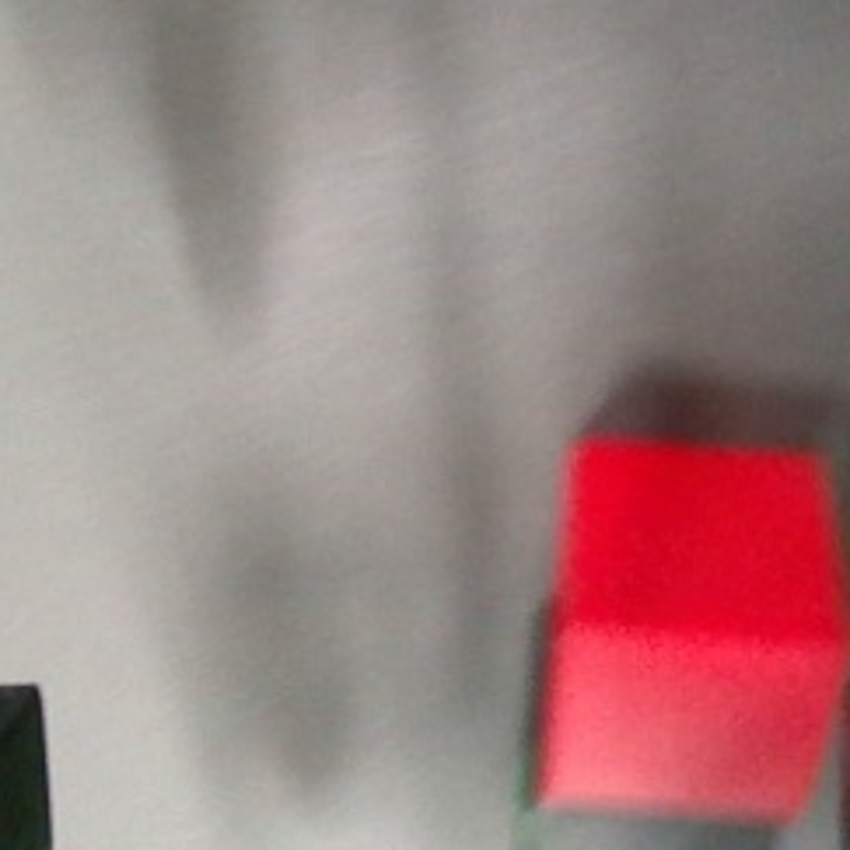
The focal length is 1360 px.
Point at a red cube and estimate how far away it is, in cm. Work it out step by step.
Position in the image: (701, 617)
Edge pixels: (688, 817), (716, 450)
Size in the image = sqrt((716 - 688)^2 + (817 - 450)^2) = 368 px
Physical size ≈ 4.7 cm
Depth = focal length * physical size / size in the image = 1360 * 4.7 / 368 = 17.4 cm
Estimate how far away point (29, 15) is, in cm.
15.8
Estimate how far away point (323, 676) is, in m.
0.220
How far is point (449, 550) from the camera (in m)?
0.202
